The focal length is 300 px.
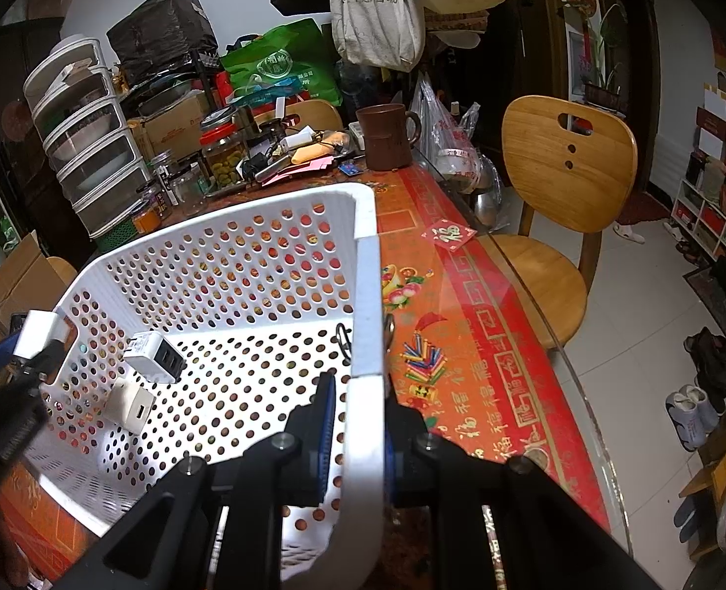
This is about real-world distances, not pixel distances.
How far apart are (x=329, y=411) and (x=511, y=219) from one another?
1.33 meters

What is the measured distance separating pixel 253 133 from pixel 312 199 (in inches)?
22.29

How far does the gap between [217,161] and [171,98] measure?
560 millimetres

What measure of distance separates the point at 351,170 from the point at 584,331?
3.580 feet

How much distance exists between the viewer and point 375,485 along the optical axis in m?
0.07

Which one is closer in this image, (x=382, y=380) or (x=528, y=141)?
(x=382, y=380)

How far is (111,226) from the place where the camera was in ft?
1.85

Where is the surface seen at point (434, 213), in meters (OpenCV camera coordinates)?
(0.096, -0.110, 0.390)

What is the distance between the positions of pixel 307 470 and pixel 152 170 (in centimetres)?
87.4

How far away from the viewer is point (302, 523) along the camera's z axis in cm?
15.0

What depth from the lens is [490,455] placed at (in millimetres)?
170

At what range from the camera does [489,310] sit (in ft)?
0.85

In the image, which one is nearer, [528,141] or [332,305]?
[332,305]

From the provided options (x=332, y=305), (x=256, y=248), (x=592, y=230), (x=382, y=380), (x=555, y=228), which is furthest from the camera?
(x=555, y=228)

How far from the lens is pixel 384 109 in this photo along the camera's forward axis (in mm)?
495

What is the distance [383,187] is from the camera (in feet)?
1.55

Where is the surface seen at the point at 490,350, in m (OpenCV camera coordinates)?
(0.105, 0.045, 0.230)

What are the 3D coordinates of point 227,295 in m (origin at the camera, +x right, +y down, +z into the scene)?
(-0.122, 0.000, 0.252)

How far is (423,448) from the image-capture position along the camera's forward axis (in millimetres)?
75

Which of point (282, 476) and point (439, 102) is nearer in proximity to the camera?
point (282, 476)

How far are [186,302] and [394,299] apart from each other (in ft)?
0.67

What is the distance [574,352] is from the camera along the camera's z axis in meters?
0.93

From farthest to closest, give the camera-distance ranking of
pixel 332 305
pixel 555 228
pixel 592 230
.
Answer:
pixel 555 228
pixel 592 230
pixel 332 305
